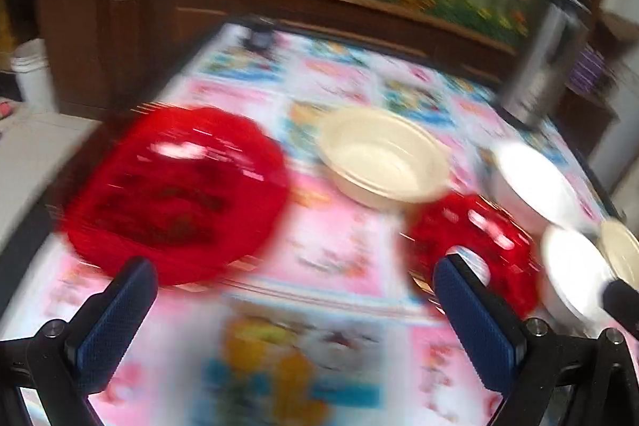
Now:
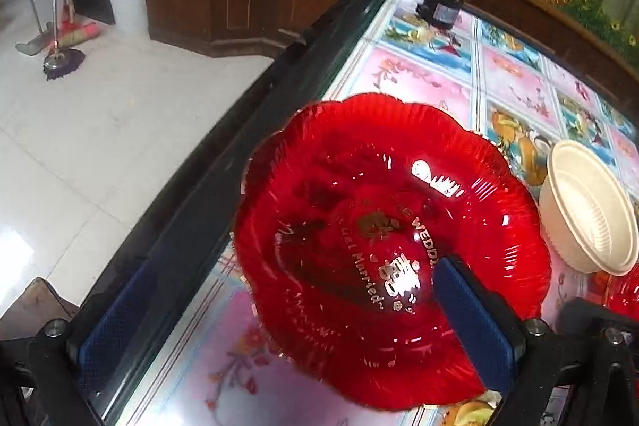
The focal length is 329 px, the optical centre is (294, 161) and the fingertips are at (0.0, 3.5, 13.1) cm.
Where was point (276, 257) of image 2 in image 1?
[95, 220]
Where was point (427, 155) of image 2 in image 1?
[198, 140]
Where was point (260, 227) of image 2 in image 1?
[84, 206]
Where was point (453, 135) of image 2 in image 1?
[216, 122]
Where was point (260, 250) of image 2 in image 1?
[84, 217]
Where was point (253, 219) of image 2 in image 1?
[81, 199]
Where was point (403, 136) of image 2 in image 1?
[182, 131]
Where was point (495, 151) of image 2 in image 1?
[250, 125]
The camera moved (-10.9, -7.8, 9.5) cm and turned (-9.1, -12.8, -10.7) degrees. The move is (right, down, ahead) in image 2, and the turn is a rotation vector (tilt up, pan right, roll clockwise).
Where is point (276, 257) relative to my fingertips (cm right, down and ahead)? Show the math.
Same point in image 1: (95, 220)
Lens distortion: noticeable, but triangulation still works here
Corrected for the turn = (95, 220) rotated by (9.1, 12.8, 10.7) degrees = (184, 137)
Shift in y = 137 − 257 = -120 px
Pixels from centre = 137 − 161 = -24 px
Depth = (focal length × move down − pixels from centre × move ahead) / shift = (329 × (-7.8) − (-24) × 9.5) / (-120) = (-2566.2 − (-228)) / (-120) = -2338.2 / (-120) = 19.5 cm
Right of the camera ≈ -1.1 cm
Down from the camera ≈ 5.9 cm
From the fingertips = (right, down, depth) − fingertips = (-1.1, 5.9, 19.5) − (0.0, 3.5, 13.1) = (-1.1, 2.4, 6.4) cm
Is that point where the fingertips would close? no
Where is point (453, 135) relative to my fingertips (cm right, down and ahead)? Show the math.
Same point in image 1: (216, 122)
Lens distortion: too large to triangulate
Estimated depth ≈ 22.1 cm
Right of the camera ≈ 11.7 cm
Down from the camera ≈ -1.9 cm
From the fingertips = (right, down, depth) − fingertips = (11.7, -1.9, 22.1) − (0.0, 3.5, 13.1) = (11.7, -5.4, 9.0) cm
Is that point where the fingertips would close? no
